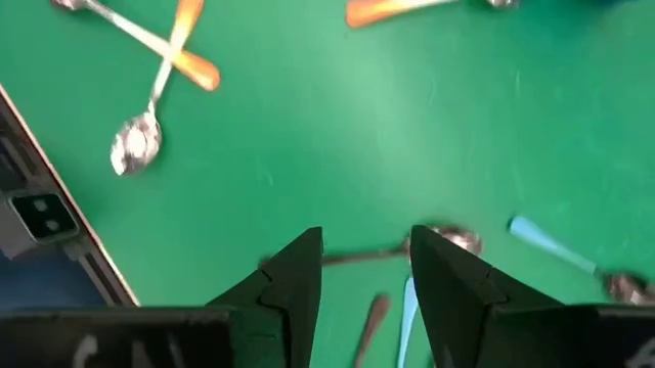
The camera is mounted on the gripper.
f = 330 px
From the wrist cam's point of view, where is the crossed orange spoons near x=169, y=54 relative to the gripper's aim, horizontally and vertically (metres)?
Answer:
0.153 meters left; 0.061 meters up
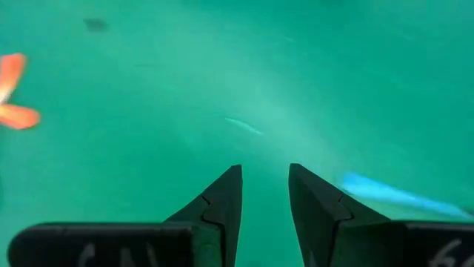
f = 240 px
From the wrist cam's point of view, where is the teal handle near x=392, y=193 relative to the gripper's aim, horizontally and vertically (metres)?
Answer:
0.128 meters right; 0.070 meters down
